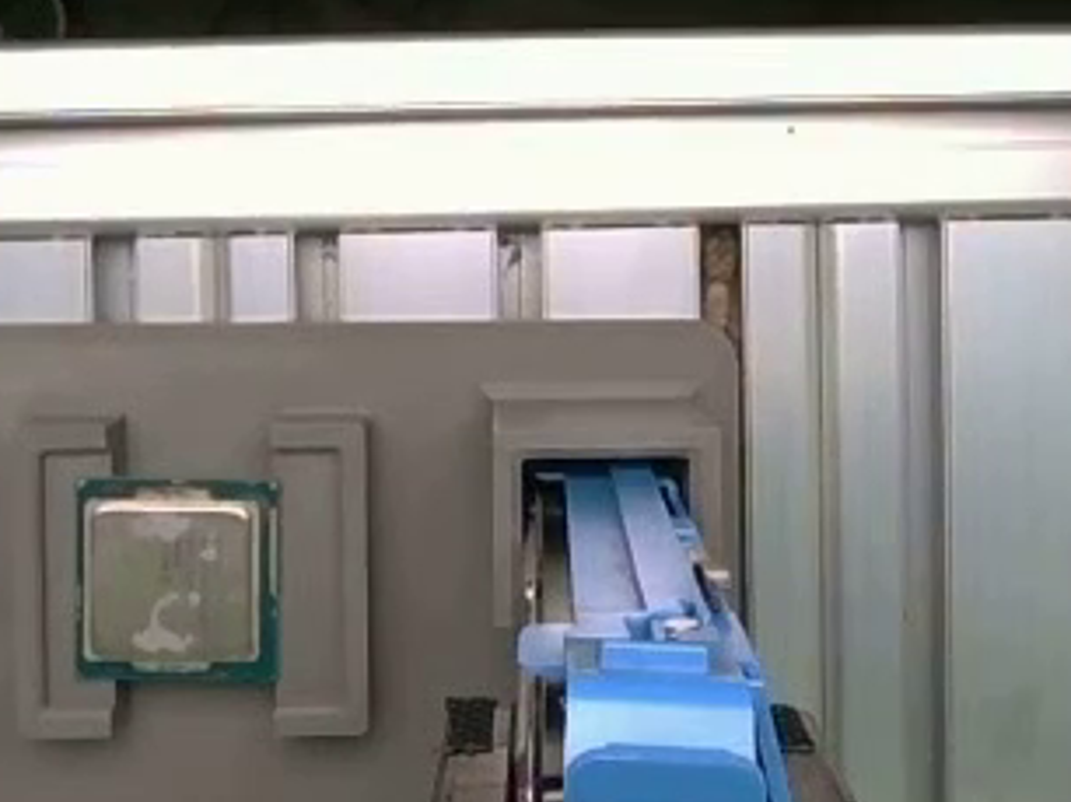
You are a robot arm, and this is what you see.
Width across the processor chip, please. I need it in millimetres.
Roughly 35 mm.
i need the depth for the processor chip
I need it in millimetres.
Estimated at 253 mm.
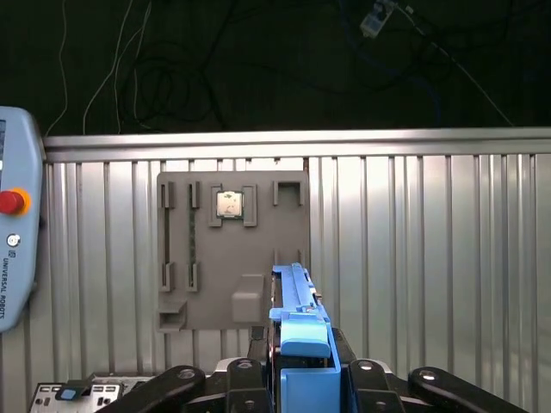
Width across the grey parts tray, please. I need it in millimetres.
Roughly 202 mm.
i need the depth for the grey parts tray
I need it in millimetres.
Estimated at 465 mm.
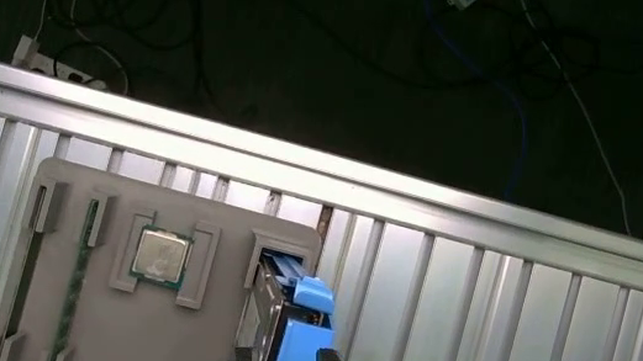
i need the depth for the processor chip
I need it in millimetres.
Estimated at 335 mm.
